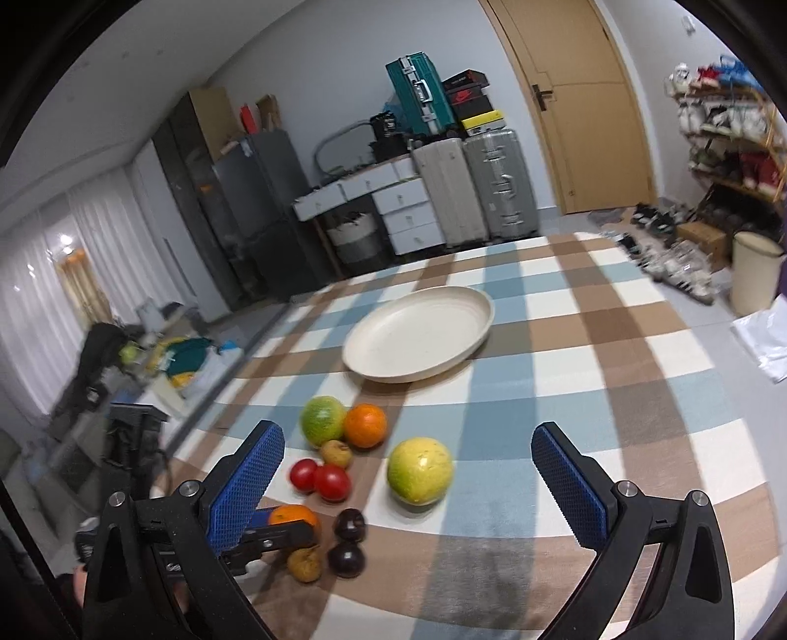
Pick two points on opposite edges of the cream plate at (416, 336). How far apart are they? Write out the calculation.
Actual size ≈ 21.2 cm
Edges: (345, 364), (493, 307)
Apparent size = √((493 − 345)² + (364 − 307)²) = 159 px
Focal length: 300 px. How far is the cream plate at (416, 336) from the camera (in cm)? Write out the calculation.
Distance = focal length × actual size / apparent size = 300 × 21.2 / 159 = 40.0 cm
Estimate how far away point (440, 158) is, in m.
1.90
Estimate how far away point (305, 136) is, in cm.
248.9
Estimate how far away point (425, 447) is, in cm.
20.9
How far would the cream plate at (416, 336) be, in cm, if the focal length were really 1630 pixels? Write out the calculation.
Distance = focal length × actual size / apparent size = 1630 × 21.2 / 159 = 217.3 cm
